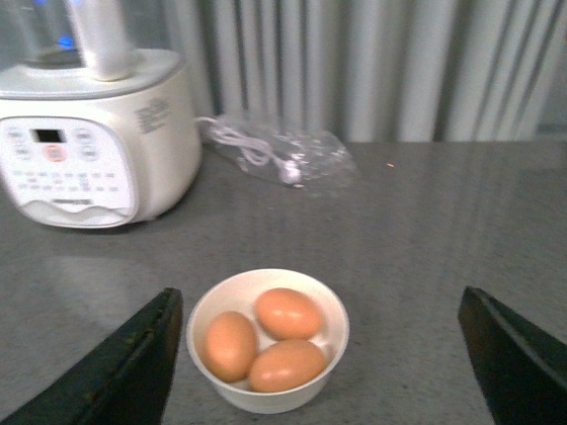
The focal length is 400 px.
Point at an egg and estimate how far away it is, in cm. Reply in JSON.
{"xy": [231, 336], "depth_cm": 30.1}
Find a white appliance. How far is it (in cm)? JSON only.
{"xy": [93, 144], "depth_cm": 39.9}
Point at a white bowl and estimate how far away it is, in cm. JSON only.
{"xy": [237, 292], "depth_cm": 34.5}
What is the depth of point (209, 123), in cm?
65.4
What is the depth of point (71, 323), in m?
0.368
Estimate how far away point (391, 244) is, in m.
0.459
